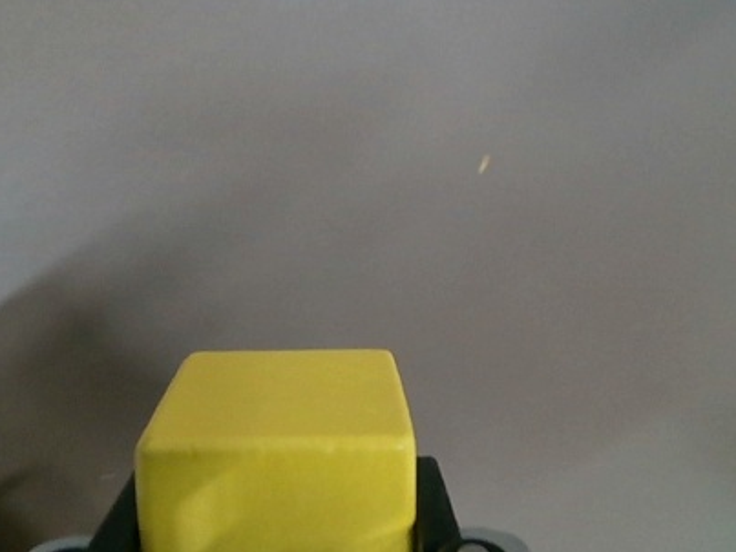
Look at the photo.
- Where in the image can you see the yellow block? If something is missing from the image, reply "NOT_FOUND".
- (273,434)
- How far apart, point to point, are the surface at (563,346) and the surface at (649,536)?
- 16.9 centimeters
